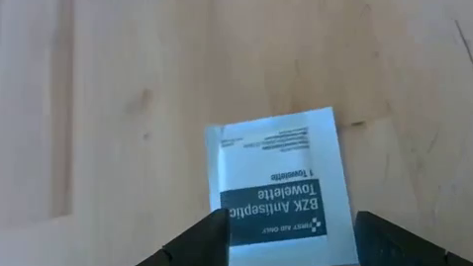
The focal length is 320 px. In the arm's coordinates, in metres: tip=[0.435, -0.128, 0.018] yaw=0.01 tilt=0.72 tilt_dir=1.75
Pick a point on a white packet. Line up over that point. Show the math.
White packet: at (274, 156)
Where the gripper would land: (296, 225)
Offset right in the picture ≈ -0.007 m
Offset up in the picture ≈ 0.025 m
Picture right, in the arm's axes = (cos(yaw), sin(yaw)) = (cos(0.01), sin(0.01)) = (1.000, 0.010)
Picture up, in the arm's axes = (-sin(yaw), cos(yaw)) = (-0.010, 1.000)
Move = offset right × picture right + offset up × picture up = -0.007 × (1.000, 0.010) + 0.025 × (-0.010, 1.000) = (-0.007, 0.025) m
Goal = tip + move = (0.435, -0.128) + (-0.007, 0.025) = (0.428, -0.103) m
Length of the move = √((-0.007)² + 0.025²) = 0.026 m
Lined up before the move (within 0.02 m)? 0.026 ≥ 0.02, so no
